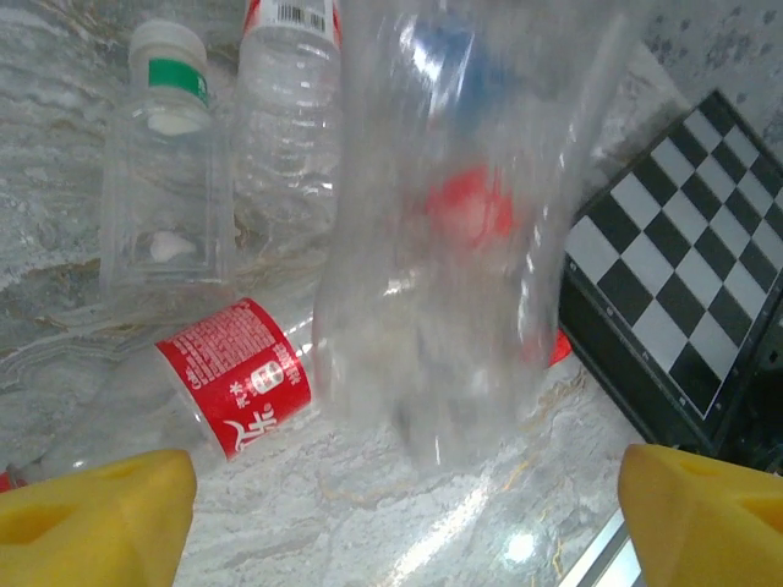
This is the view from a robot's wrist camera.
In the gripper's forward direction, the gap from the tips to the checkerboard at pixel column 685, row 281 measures 27 centimetres.
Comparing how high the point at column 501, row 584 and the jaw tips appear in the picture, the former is lower.
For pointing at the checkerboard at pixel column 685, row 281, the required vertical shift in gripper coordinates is down.
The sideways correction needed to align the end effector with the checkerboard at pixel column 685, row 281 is 22 centimetres right.
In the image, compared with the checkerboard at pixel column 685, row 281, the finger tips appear lower.
